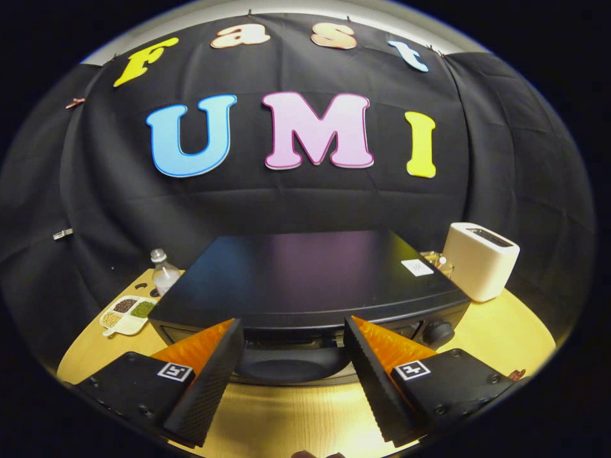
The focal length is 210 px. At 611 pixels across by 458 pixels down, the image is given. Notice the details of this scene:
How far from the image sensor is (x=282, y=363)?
0.121 metres

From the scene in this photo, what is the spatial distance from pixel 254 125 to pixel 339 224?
0.464 metres

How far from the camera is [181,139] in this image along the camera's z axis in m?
0.515

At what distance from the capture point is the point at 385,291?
7.15 inches

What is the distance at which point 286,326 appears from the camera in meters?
0.143

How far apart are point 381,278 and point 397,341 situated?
11.1 centimetres

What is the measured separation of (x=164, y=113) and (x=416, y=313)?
32.55 inches

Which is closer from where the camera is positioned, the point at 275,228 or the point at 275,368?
the point at 275,368

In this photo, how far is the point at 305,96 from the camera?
0.549 metres

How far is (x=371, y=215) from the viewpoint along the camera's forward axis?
70.8 cm

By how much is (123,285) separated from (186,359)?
843mm

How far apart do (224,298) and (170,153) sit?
0.603 meters

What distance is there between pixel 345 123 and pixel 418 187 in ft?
1.265

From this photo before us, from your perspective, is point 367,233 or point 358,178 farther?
point 358,178

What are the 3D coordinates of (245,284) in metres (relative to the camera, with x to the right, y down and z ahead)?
(-0.061, 0.065, 0.198)

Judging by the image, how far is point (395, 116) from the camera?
2.013 ft

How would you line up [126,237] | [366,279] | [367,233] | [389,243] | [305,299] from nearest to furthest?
[305,299] → [366,279] → [389,243] → [367,233] → [126,237]

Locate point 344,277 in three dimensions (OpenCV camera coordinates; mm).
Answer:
(41, 58, 209)

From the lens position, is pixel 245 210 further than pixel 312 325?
Yes

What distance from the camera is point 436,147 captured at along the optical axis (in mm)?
678

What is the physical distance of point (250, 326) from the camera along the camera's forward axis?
14.2 cm

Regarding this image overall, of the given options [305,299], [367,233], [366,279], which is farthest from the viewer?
[367,233]

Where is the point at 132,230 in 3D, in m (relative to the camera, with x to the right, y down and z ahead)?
(-0.594, -0.002, 0.538)
